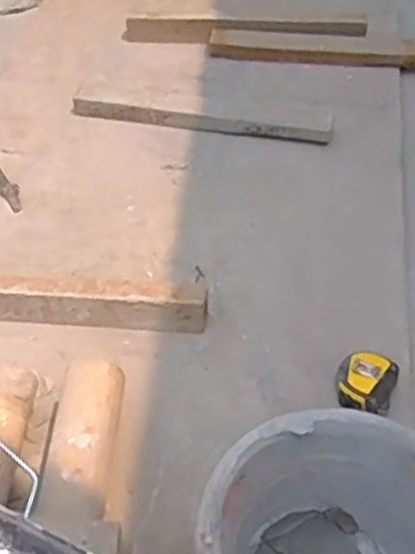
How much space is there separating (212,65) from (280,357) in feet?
2.25

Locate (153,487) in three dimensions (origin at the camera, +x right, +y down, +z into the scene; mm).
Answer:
(-64, 246, 914)

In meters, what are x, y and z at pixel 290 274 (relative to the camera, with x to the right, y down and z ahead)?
(0.119, -0.004, 1.105)

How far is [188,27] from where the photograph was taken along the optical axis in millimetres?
1509

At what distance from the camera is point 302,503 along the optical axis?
82.4 centimetres

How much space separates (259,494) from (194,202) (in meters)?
0.54

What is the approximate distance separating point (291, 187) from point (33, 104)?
52.3 cm

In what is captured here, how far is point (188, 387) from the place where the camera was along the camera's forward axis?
99.7 centimetres

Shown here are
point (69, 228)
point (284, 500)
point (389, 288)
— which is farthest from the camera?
point (69, 228)

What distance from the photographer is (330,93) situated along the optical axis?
141.3 cm

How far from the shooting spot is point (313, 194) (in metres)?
1.21

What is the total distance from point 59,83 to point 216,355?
0.71m

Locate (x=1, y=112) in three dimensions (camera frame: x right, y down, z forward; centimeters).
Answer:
(-38.2, -30.4, 138.6)

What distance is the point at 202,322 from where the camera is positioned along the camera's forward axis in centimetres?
105.4

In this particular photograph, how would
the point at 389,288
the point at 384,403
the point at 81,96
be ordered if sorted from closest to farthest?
1. the point at 384,403
2. the point at 389,288
3. the point at 81,96

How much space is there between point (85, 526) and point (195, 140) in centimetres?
75.0

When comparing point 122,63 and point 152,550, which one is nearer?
point 152,550

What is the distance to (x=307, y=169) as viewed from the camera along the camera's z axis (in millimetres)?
1254

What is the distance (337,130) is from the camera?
1314 millimetres

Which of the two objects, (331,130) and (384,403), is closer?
(384,403)

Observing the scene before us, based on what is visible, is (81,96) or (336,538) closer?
(336,538)

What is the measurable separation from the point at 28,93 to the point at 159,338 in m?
0.64

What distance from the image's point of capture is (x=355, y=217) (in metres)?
1.17
